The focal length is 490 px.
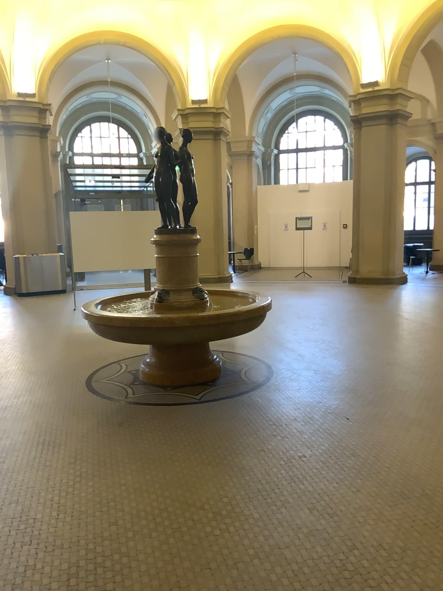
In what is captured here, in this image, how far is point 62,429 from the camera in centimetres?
379

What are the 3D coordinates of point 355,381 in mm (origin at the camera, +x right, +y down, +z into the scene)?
(1294, 882, 4695)

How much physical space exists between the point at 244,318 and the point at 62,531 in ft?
8.36

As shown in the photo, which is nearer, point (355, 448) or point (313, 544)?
point (313, 544)

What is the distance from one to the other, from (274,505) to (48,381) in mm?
3073

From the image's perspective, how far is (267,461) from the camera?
321 cm

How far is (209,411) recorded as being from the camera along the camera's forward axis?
413 cm

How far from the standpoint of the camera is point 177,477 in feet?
9.94

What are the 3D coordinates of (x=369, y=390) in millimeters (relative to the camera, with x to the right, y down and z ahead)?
(1351, 919, 4445)

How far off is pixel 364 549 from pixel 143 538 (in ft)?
3.55

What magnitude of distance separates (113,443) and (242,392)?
4.68 ft

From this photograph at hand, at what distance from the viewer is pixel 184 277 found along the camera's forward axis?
4957 mm

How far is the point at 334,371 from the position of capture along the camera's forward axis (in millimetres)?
4980

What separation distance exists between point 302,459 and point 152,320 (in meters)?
1.86

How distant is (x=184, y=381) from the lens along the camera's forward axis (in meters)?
4.78

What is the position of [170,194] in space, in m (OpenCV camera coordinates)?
(-0.50, -0.95, 4.91)

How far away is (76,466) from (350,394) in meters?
2.41

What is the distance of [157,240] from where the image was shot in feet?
16.1

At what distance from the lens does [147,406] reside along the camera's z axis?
4.25 metres
